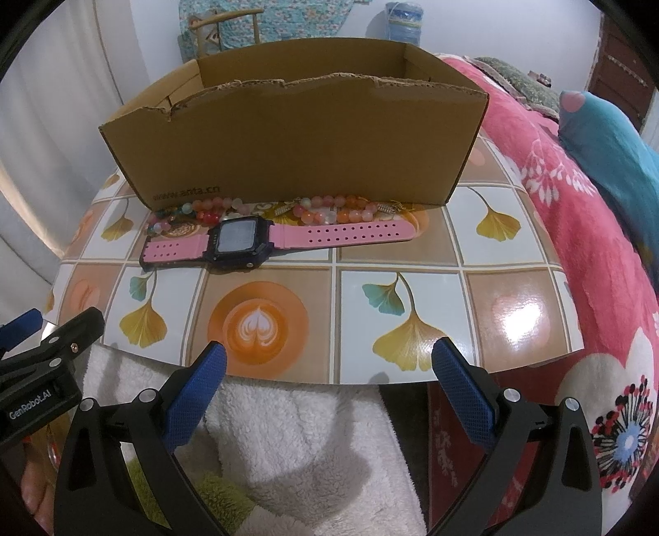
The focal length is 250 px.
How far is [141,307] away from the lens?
0.492 feet

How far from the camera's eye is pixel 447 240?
17.6 cm

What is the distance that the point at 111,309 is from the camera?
0.15m

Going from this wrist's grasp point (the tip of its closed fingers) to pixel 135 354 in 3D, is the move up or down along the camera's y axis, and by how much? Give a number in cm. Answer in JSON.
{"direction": "down", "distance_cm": 2.0}

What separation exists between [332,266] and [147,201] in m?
0.18

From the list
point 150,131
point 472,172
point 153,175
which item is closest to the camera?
point 150,131

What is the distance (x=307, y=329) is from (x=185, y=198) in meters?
0.15

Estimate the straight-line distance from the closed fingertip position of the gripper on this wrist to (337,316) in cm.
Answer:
2.3

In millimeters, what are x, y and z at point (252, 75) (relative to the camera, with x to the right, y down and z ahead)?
(-83, -221, 212)

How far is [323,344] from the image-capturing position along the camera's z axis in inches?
5.52

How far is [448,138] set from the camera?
136 millimetres

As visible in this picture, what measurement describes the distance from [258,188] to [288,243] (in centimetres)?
5.3

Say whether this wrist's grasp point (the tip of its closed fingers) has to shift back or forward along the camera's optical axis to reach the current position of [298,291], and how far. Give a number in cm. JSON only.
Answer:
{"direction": "forward", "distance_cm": 2.8}

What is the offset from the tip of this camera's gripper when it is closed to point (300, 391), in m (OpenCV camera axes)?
(-0.016, 0.032, 0.005)

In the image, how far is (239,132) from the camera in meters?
0.14

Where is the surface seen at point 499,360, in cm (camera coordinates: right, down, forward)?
(11.2, 5.7, 12.9)

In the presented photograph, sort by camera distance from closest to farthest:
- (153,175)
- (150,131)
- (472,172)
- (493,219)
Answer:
(150,131) < (153,175) < (493,219) < (472,172)

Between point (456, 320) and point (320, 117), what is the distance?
15.0 centimetres

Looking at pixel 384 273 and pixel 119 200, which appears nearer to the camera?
pixel 384 273

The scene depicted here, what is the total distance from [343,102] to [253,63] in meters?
0.18

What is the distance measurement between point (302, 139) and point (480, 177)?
0.18m

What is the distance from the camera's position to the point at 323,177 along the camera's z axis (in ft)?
0.57

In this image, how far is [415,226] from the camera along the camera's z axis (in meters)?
0.18

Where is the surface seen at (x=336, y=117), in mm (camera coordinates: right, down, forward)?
(6, -92, 130)

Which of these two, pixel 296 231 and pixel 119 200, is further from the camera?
pixel 119 200

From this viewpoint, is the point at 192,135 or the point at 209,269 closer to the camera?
the point at 192,135

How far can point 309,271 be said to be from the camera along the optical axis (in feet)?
0.54
